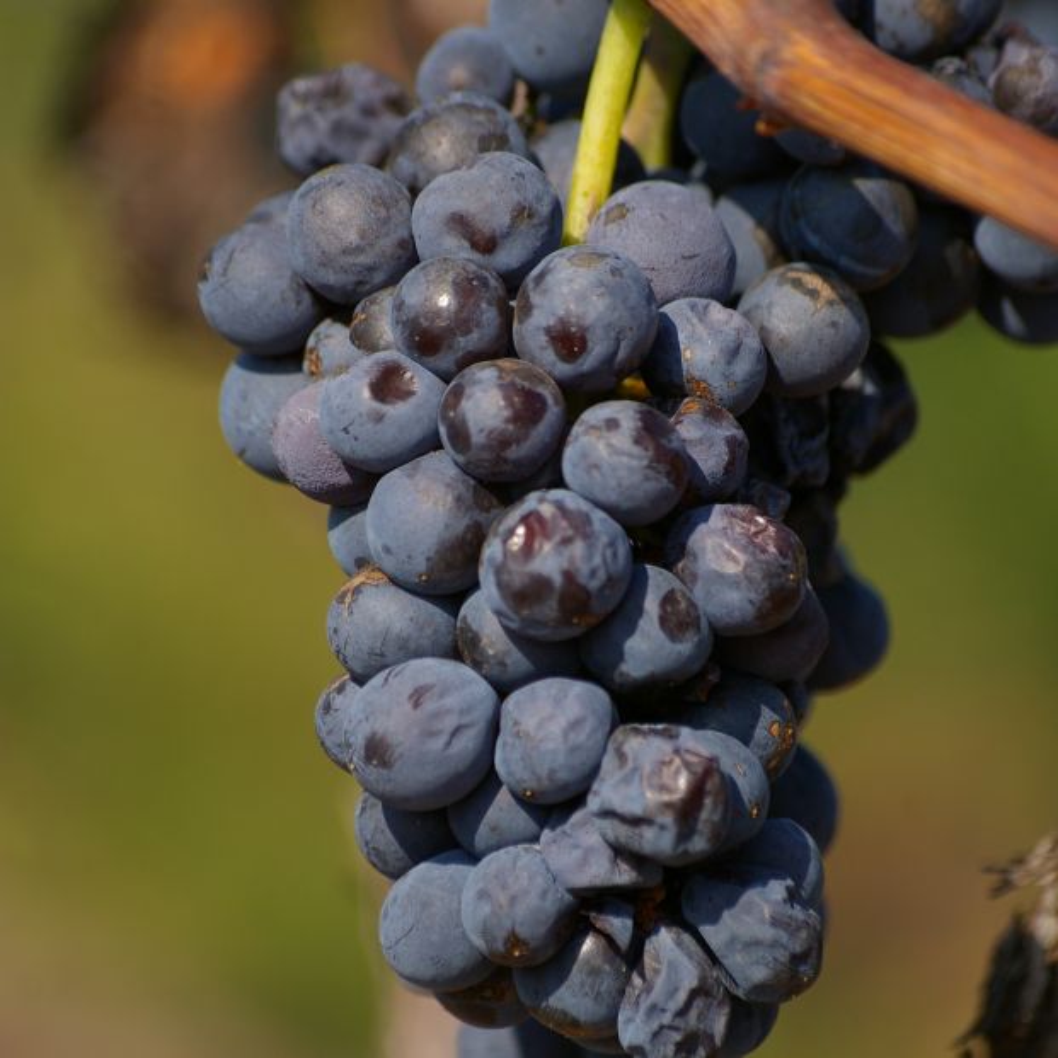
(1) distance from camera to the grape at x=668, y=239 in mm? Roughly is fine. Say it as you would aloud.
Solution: Two hundred seventeen millimetres.
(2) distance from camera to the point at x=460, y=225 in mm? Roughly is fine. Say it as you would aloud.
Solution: Two hundred seventeen millimetres.
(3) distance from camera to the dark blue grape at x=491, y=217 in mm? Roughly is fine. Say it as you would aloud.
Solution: Two hundred sixteen millimetres.
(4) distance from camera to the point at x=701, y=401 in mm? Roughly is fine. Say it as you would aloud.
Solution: Two hundred fifteen millimetres.
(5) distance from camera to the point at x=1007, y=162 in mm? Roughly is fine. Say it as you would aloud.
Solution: One hundred eighty-nine millimetres.
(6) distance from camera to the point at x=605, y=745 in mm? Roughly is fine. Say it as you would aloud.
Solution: Two hundred nine millimetres.
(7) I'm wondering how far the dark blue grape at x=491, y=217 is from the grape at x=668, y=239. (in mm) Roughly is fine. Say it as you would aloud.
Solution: Seventeen millimetres.
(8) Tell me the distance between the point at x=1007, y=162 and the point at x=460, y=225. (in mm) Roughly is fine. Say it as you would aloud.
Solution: Fifty-three millimetres.
